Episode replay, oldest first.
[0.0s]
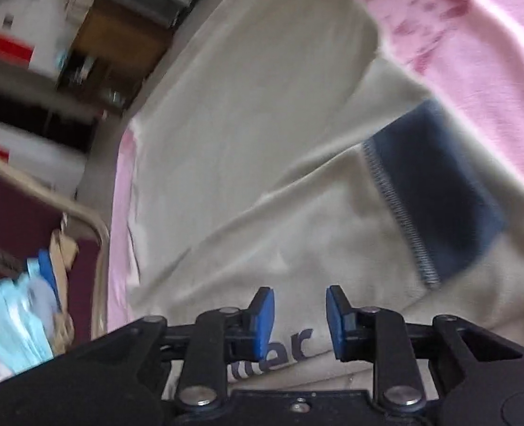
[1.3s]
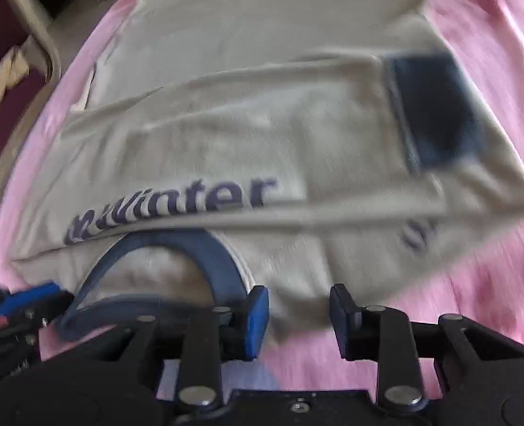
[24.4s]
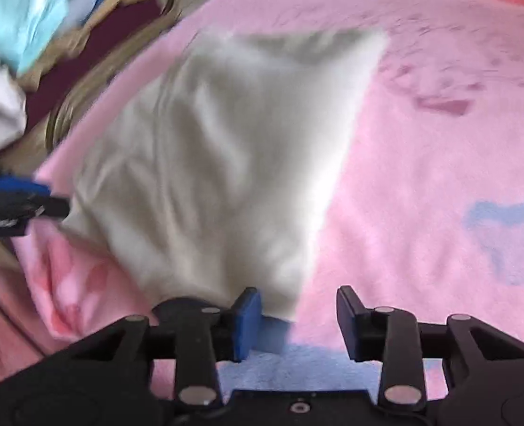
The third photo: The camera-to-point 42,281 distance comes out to 8.4 inches.
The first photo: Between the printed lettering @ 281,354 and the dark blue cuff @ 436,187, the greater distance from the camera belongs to the printed lettering.
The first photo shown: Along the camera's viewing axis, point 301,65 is 10.2 inches out.
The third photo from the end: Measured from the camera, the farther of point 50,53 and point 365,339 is point 50,53.
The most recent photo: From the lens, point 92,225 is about 9.7 inches away.
